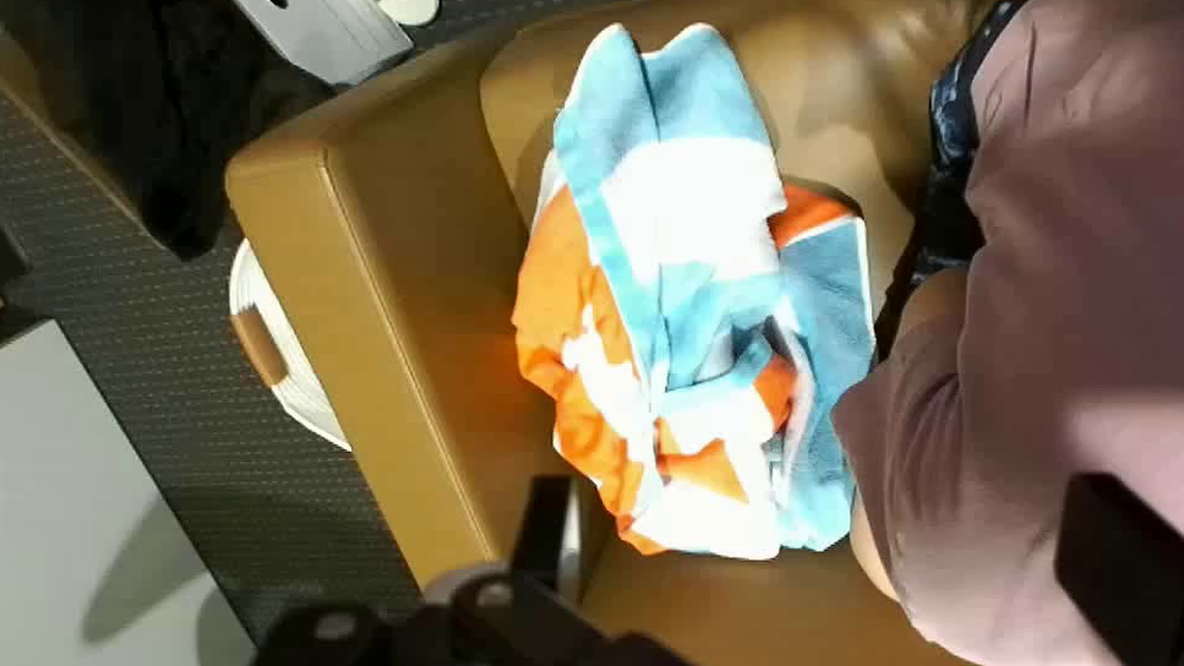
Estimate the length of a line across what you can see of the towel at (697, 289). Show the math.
Real size ≈ 31.8 cm
Opposite edges: (518, 279), (867, 299)
Apparent size = √((867 - 518)² + (299 - 279)²) = 350 px
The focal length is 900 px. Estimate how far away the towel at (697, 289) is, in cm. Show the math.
Distance = focal length · real size / apparent size = 900 · 31.8 / 350 = 81.8 cm
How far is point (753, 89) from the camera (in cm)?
76.7
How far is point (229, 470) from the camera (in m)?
1.89
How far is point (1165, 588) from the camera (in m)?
0.13
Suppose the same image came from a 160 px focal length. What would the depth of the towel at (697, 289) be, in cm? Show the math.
Distance = focal length · real size / apparent size = 160 · 31.8 / 350 = 14.5 cm
